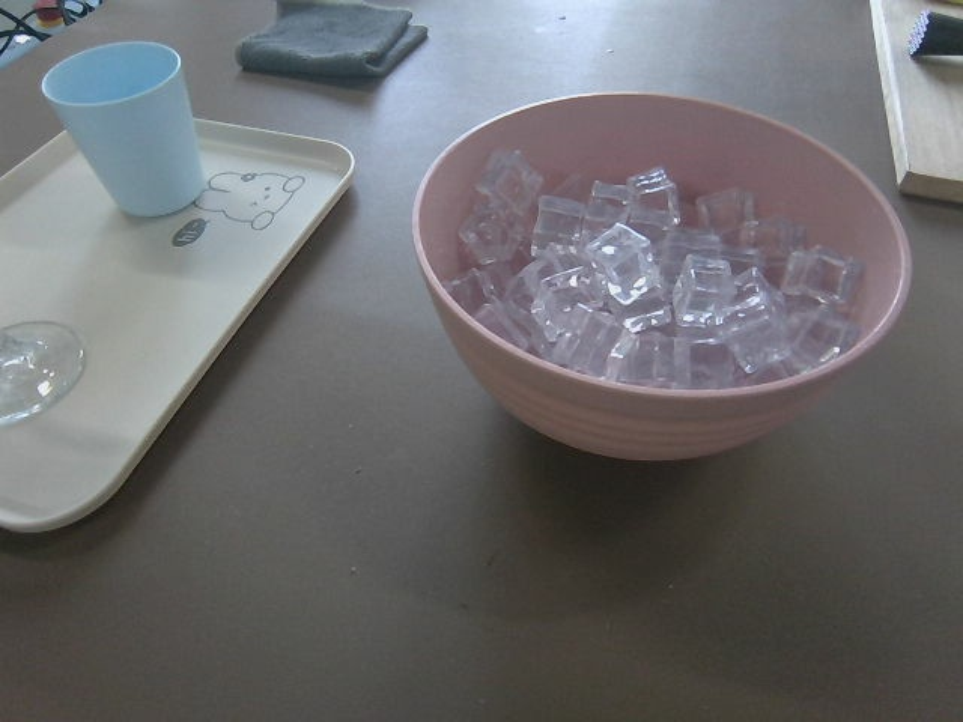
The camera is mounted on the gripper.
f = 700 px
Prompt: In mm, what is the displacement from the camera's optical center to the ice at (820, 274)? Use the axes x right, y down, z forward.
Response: (143, -38, 295)

